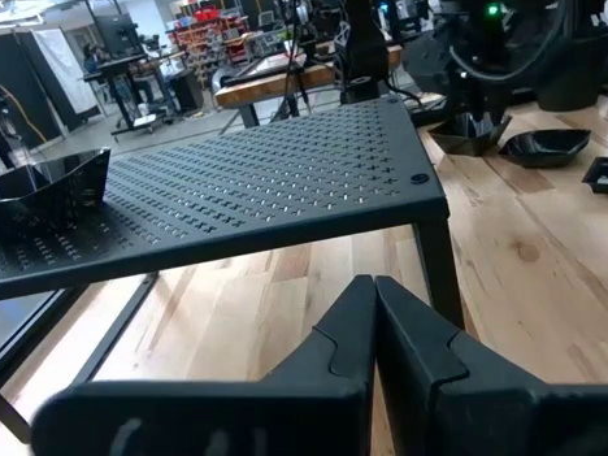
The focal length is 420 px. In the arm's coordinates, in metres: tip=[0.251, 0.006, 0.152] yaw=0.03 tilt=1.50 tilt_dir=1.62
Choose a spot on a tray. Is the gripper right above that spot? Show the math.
Tray: pixel (42, 196)
Where the gripper would land: below the image
Gap right in the image ≈ -0.195 m
Gap up in the image ≈ 0.148 m
Image right, in the arm's axes = (cos(yaw), sin(yaw)) = (cos(0.03), sin(0.03)) = (1.000, 0.030)
Image up, in the arm's axes = (-sin(yaw), cos(yaw)) = (-0.030, 1.000)
Move = gap right × image right + gap up × image up = -0.195 × (1.000, 0.030) + 0.148 × (-0.030, 1.000) = (-0.199, 0.142) m
New position = tip + move = (0.251, 0.006) + (-0.199, 0.142) = (0.052, 0.148) m
Length of the move = √((-0.199)² + 0.142²) = 0.244 m
Lined up (within 0.02 m)? 0.244 ≥ 0.02, so no
